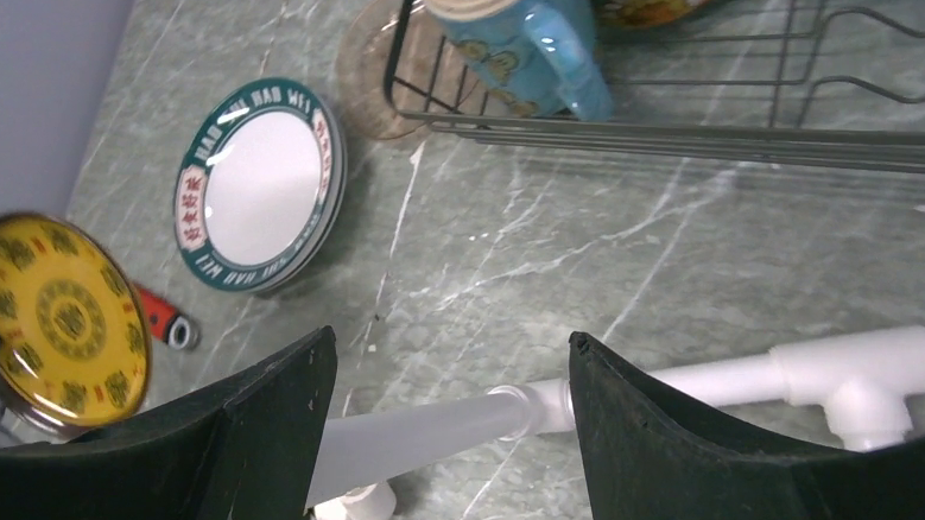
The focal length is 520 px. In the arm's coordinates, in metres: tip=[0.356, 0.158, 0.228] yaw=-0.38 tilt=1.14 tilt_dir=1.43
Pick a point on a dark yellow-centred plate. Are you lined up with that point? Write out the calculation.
Dark yellow-centred plate: pixel (49, 296)
Going straight down, the gripper lands at: (610, 366)
Offset right in the image ≈ -0.318 m
Offset up in the image ≈ 0.042 m
Image right, in the arm's axes = (cos(yaw), sin(yaw)) = (cos(-0.38), sin(-0.38)) = (0.929, -0.371)
Image up, in the arm's axes = (-sin(yaw), cos(yaw)) = (0.371, 0.929)
Move = offset right × image right + offset up × image up = -0.318 × (0.929, -0.371) + 0.042 × (0.371, 0.929) = (-0.280, 0.157) m
Target = tip + move = (0.356, 0.158) + (-0.280, 0.157) = (0.076, 0.315) m
Distance to move = √((-0.280)² + 0.157²) = 0.321 m
Lined up (within 0.02 m)? 0.321 ≥ 0.02, so no
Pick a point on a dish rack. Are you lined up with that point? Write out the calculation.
Dish rack: pixel (806, 80)
Going straight down, the gripper lands at: (610, 366)
Offset right in the image ≈ 0.129 m
Offset up in the image ≈ 0.172 m
Image right, in the arm's axes = (cos(yaw), sin(yaw)) = (cos(-0.38), sin(-0.38)) = (0.929, -0.371)
Image up, in the arm's axes = (-sin(yaw), cos(yaw)) = (0.371, 0.929)
Move = offset right × image right + offset up × image up = 0.129 × (0.929, -0.371) + 0.172 × (0.371, 0.929) = (0.184, 0.112) m
Target = tip + move = (0.356, 0.158) + (0.184, 0.112) = (0.540, 0.270) m
Distance to move = √(0.184² + 0.112²) = 0.215 m
Lined up (within 0.02 m)? 0.215 ≥ 0.02, so no
